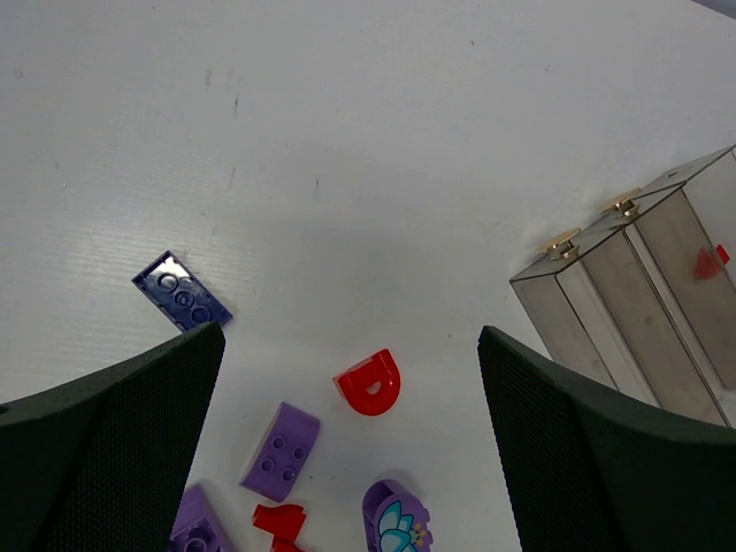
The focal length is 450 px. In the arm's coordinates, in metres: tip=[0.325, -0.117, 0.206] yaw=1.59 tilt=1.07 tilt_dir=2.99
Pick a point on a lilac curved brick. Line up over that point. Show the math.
Lilac curved brick: at (280, 451)
Going straight down, the gripper lands at: (283, 344)
Error right in the image ≈ -0.002 m
Error up in the image ≈ -0.072 m
Image right, in the arm's axes = (cos(yaw), sin(yaw)) = (cos(1.59), sin(1.59)) = (-0.019, 1.000)
Image up, in the arm's axes = (-sin(yaw), cos(yaw)) = (-1.000, -0.019)
Move = error right × image right + error up × image up = -0.002 × (-0.019, 1.000) + (-0.072) × (-1.000, -0.019) = (0.072, -0.001) m
Target = tip + move = (0.325, -0.117) + (0.072, -0.001) = (0.397, -0.118) m
Distance to move = √(0.072² + (-0.001)²) = 0.072 m
Lined up before moving (within 0.02 m)? 0.072 ≥ 0.02, so no
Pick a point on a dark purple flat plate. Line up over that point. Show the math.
Dark purple flat plate: at (183, 291)
Going straight down, the gripper lands at: (283, 344)
Error right in the image ≈ -0.070 m
Error up in the image ≈ 0.033 m
Image right, in the arm's axes = (cos(yaw), sin(yaw)) = (cos(1.59), sin(1.59)) = (-0.019, 1.000)
Image up, in the arm's axes = (-sin(yaw), cos(yaw)) = (-1.000, -0.019)
Move = error right × image right + error up × image up = -0.070 × (-0.019, 1.000) + 0.033 × (-1.000, -0.019) = (-0.032, -0.071) m
Target = tip + move = (0.325, -0.117) + (-0.032, -0.071) = (0.293, -0.188) m
Distance to move = √((-0.032)² + (-0.071)²) = 0.078 m
Lined up before moving (within 0.02 m)? 0.078 ≥ 0.02, so no
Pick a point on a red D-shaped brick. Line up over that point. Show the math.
Red D-shaped brick: at (370, 383)
Going straight down, the gripper lands at: (283, 344)
Error right in the image ≈ 0.062 m
Error up in the image ≈ -0.028 m
Image right, in the arm's axes = (cos(yaw), sin(yaw)) = (cos(1.59), sin(1.59)) = (-0.019, 1.000)
Image up, in the arm's axes = (-sin(yaw), cos(yaw)) = (-1.000, -0.019)
Move = error right × image right + error up × image up = 0.062 × (-0.019, 1.000) + (-0.028) × (-1.000, -0.019) = (0.027, 0.063) m
Target = tip + move = (0.325, -0.117) + (0.027, 0.063) = (0.352, -0.054) m
Distance to move = √(0.027² + 0.063²) = 0.069 m
Lined up before moving (within 0.02 m)? 0.069 ≥ 0.02, so no
